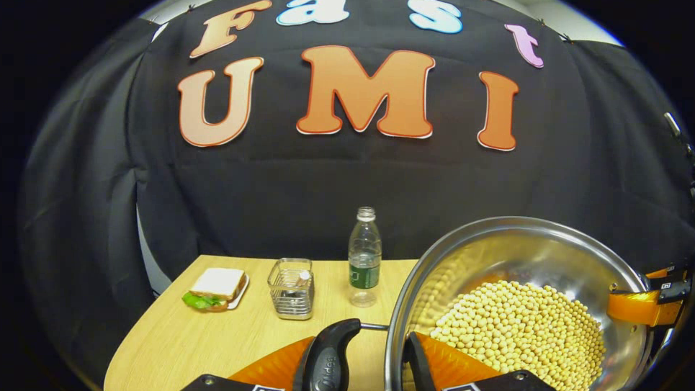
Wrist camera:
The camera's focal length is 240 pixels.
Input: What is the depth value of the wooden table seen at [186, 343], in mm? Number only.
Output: 260
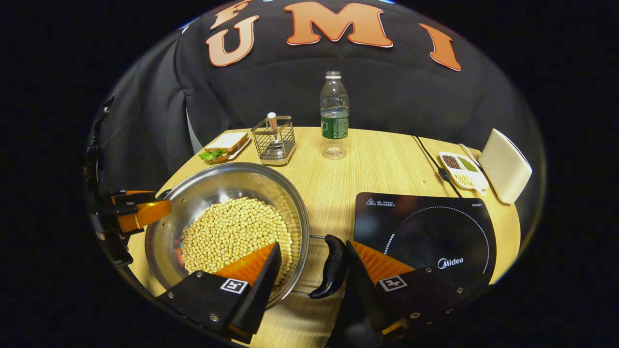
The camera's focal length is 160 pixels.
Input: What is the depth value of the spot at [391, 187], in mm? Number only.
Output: 289
